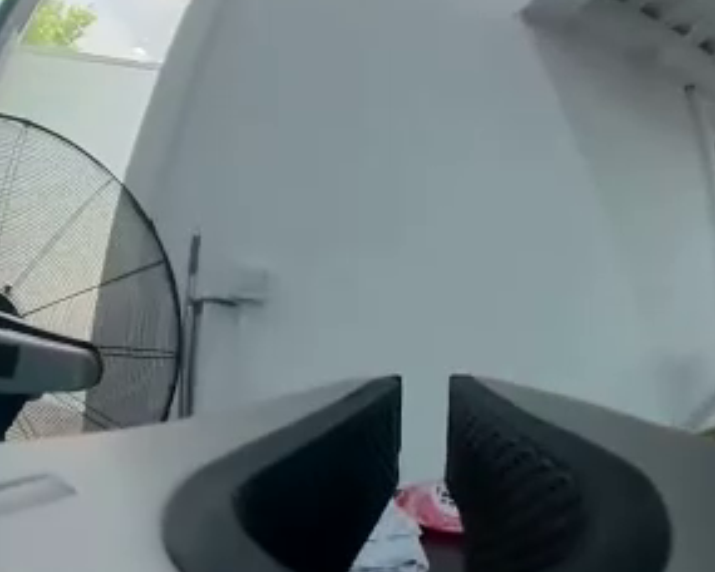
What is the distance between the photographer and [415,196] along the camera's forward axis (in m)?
1.023

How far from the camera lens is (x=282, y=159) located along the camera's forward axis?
96.8 cm

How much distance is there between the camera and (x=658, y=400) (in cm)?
114.9

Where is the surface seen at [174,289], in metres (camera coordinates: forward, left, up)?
(0.841, 0.407, -0.019)

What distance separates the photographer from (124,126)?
1169 mm

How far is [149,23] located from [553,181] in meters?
1.627

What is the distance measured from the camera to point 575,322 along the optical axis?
109.6 centimetres

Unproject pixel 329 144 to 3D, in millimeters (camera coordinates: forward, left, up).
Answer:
(989, 83, 381)

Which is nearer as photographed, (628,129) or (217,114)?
(217,114)

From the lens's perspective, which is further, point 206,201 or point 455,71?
point 455,71

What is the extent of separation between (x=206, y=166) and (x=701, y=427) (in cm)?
201.0

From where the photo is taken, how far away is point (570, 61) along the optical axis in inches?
45.49

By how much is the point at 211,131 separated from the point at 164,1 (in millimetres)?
845

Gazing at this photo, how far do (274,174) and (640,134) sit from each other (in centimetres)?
144.3

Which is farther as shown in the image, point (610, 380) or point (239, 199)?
point (610, 380)

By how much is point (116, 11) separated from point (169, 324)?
1295 millimetres

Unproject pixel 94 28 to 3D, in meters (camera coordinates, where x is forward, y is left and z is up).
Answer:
(1.150, 1.086, 0.917)

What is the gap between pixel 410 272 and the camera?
1013 millimetres

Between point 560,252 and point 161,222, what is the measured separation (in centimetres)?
115.1

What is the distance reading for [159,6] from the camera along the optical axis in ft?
3.911

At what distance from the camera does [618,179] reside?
45.77 inches
